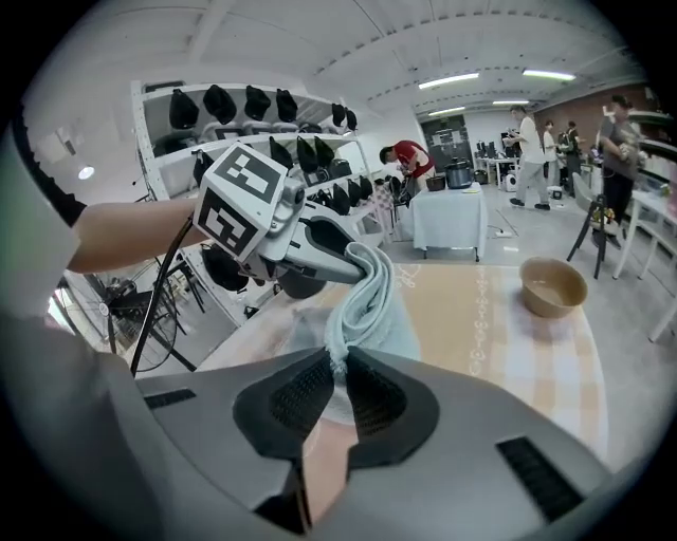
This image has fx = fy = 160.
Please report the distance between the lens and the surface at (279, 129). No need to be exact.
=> The surface at (279, 129) lies at roughly 101cm from the camera.
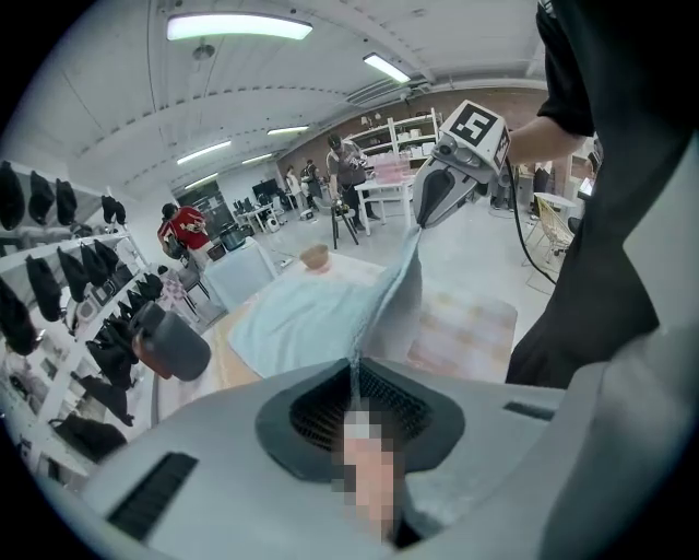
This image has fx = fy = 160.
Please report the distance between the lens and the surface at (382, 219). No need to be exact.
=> The surface at (382, 219) lies at roughly 285cm from the camera.
